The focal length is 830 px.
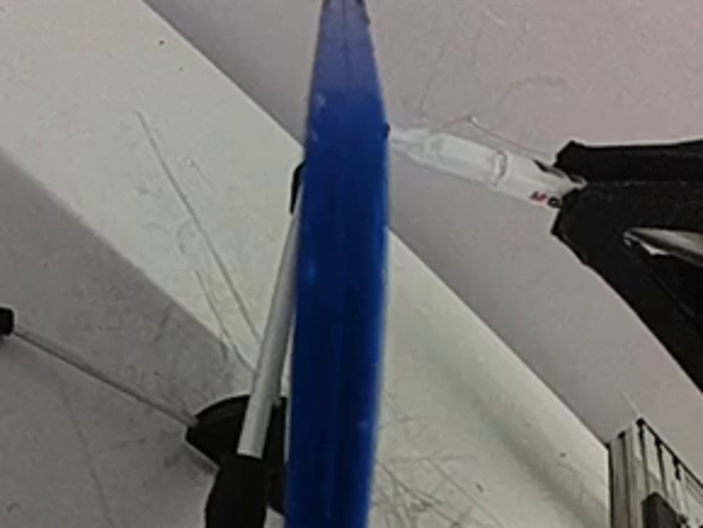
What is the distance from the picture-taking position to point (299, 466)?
0.194 ft

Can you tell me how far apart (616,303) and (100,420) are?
1.634ft

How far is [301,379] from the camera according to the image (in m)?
0.057

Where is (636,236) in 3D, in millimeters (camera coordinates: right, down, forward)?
(72, -8, 202)

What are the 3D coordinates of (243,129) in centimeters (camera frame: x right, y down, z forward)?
(-8.3, -10.5, 63.5)

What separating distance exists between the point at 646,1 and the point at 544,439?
35.9 centimetres

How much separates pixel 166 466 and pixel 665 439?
53.2 cm

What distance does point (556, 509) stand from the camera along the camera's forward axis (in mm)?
537

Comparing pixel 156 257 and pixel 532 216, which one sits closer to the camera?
pixel 156 257

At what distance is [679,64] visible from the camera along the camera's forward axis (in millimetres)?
625

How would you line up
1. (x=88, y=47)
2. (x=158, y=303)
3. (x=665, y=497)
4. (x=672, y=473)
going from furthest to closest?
(x=672, y=473) → (x=665, y=497) → (x=88, y=47) → (x=158, y=303)

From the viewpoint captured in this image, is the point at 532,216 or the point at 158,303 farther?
the point at 532,216

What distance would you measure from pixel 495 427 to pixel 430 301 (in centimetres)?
12.2

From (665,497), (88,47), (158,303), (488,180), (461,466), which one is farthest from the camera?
(665,497)

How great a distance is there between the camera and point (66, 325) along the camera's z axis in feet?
1.111

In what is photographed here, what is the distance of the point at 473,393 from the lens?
579 millimetres

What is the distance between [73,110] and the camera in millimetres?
475

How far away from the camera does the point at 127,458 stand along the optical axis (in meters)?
0.308

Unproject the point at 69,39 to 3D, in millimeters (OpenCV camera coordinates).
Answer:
(-195, -159, 540)

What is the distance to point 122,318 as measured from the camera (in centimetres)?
36.9

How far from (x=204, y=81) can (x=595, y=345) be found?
0.400 metres

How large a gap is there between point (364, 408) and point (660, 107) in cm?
64.7

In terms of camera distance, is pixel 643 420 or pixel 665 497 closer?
pixel 665 497
